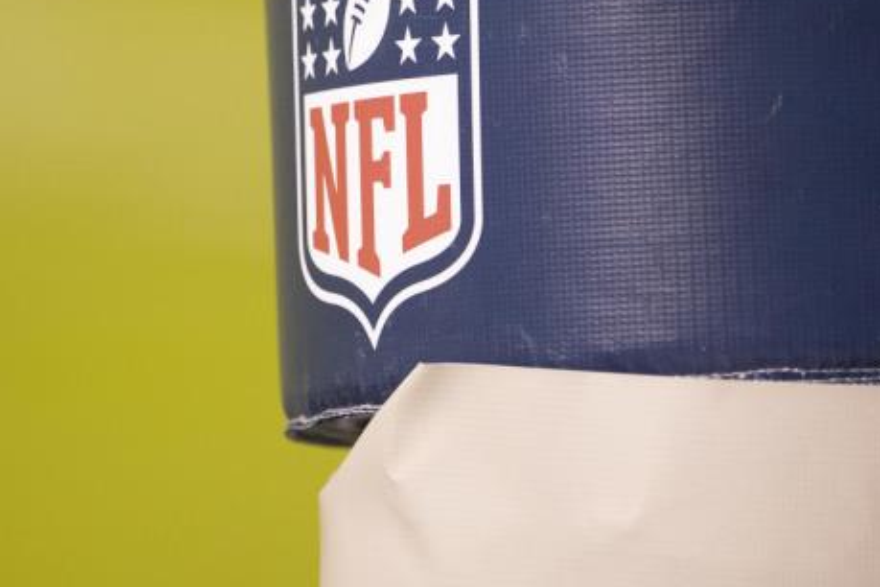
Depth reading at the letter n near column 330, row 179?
Approx. 1.45 m
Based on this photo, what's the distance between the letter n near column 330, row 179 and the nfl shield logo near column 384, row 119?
Approx. 0.05 m
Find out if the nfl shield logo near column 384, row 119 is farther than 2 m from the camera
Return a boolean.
False
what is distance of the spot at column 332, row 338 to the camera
Approx. 1.45 m
